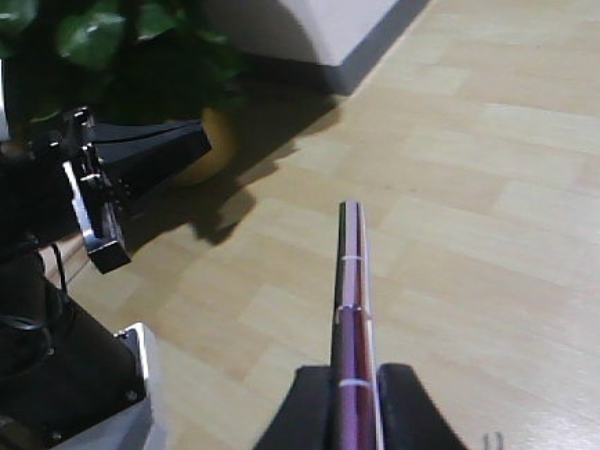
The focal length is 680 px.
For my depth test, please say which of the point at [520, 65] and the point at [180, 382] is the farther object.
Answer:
The point at [520, 65]
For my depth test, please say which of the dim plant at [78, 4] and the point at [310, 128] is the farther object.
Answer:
The point at [310, 128]
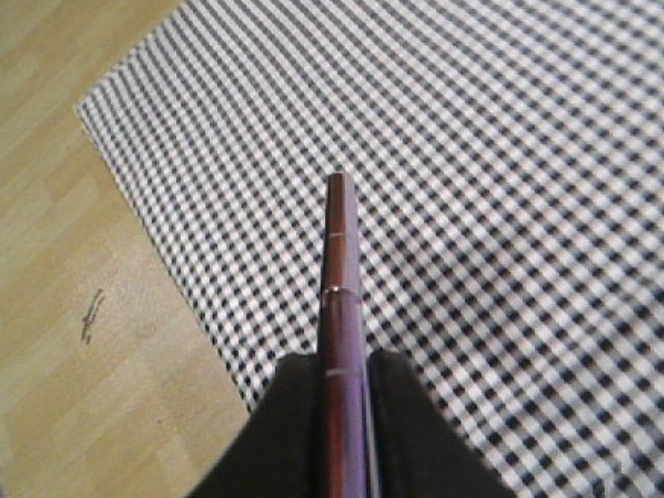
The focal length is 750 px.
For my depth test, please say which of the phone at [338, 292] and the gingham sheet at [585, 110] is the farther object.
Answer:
The gingham sheet
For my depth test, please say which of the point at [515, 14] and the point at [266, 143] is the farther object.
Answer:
The point at [266, 143]
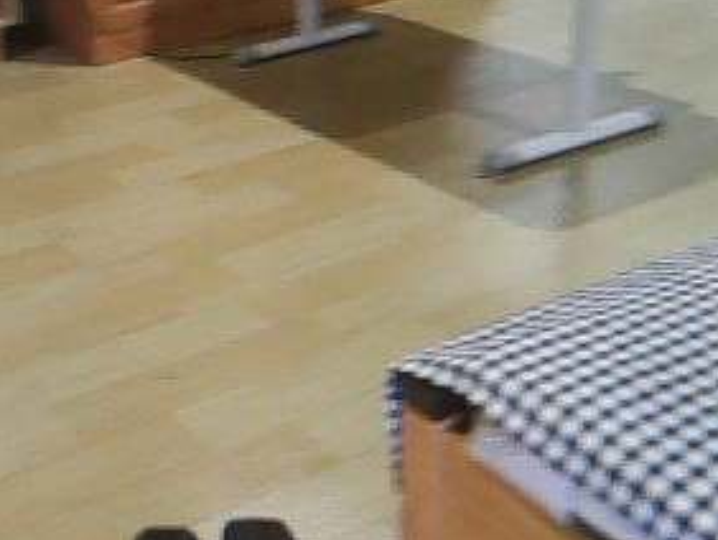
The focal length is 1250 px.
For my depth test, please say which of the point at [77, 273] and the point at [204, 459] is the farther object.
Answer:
The point at [77, 273]
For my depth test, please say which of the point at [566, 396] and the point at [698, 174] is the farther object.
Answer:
The point at [698, 174]
